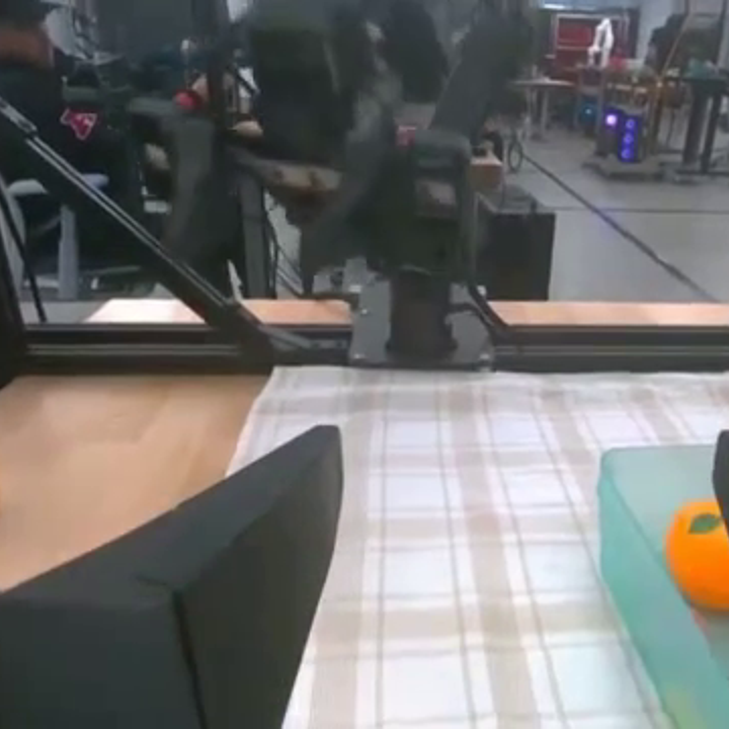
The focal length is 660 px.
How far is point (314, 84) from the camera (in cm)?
33.0
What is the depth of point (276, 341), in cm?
58.1
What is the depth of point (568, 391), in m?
0.559
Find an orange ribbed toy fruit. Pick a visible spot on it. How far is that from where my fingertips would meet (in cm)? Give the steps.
Where the fingertips would meet: at (524, 472), depth ≈ 10.9 cm
Orange ribbed toy fruit: at (703, 568), depth ≈ 32.2 cm
Forward = object depth − fingertip depth = 32.2 − 10.9 = 21.3 cm
Right of the fingertips ≈ 11.0 cm
Down from the fingertips ≈ 8.4 cm
Total distance = √(forward² + right² + down²) = √(21.3² + 11.0² + 8.4²) = 25.4 cm
